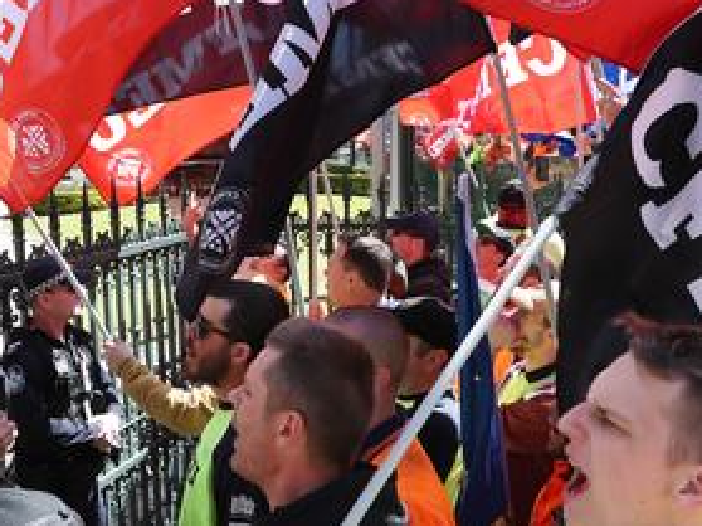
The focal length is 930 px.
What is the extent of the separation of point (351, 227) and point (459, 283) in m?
5.67

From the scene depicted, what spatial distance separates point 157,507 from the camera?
18.9 ft

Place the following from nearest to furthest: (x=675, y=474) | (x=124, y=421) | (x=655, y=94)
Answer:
(x=675, y=474) → (x=655, y=94) → (x=124, y=421)

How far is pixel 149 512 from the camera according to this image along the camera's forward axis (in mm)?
5701

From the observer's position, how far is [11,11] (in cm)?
347

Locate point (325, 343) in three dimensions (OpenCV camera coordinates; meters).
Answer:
(-0.06, 0.19, 2.25)

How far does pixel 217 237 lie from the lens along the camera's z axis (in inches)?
105

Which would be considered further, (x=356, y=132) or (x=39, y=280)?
(x=39, y=280)

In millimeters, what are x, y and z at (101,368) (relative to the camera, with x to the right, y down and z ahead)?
(-1216, 514, 4527)

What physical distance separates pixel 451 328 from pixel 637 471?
1922 mm

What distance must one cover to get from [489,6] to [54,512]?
5.65 feet

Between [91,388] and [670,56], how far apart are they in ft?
9.90

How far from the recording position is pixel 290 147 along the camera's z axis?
2.80 meters

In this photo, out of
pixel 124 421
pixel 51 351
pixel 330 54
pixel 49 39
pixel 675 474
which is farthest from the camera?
pixel 124 421

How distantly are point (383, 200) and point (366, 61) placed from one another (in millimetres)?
6225

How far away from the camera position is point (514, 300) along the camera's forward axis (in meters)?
4.02

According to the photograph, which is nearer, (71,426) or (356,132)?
(356,132)

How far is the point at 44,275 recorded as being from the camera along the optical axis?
409cm

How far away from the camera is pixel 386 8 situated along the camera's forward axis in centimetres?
289

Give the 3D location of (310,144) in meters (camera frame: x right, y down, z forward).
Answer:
(-0.13, -0.37, 2.87)

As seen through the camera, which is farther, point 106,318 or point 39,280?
point 106,318

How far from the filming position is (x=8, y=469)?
13.1ft

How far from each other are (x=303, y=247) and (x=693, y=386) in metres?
9.43
